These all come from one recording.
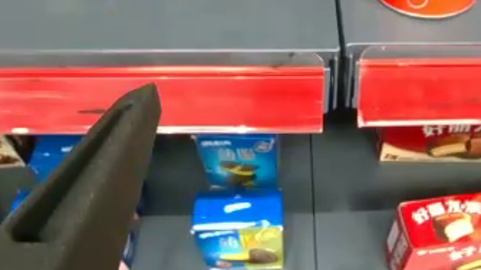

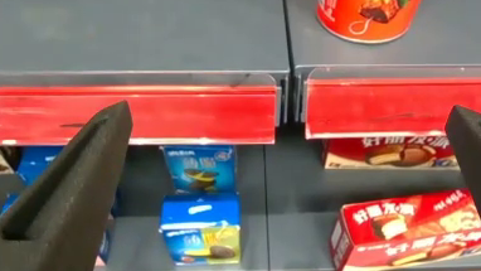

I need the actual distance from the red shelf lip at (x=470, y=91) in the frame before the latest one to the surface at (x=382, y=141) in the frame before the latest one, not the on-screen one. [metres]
0.388 metres
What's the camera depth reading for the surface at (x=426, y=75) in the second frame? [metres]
0.261 metres
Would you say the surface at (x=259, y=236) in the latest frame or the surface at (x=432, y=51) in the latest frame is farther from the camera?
the surface at (x=259, y=236) in the latest frame
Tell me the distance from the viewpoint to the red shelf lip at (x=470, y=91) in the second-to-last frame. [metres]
0.255 metres
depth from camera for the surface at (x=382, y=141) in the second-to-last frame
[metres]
0.636 metres
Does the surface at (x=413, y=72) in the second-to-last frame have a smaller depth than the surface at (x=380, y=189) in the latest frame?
yes
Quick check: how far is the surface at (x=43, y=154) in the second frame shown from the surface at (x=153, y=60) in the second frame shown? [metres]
0.352 metres
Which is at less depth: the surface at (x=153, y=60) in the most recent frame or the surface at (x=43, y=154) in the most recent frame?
the surface at (x=153, y=60) in the most recent frame
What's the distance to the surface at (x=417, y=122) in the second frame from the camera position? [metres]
0.271 metres
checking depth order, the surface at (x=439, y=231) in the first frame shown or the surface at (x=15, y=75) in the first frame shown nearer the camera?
the surface at (x=15, y=75) in the first frame shown
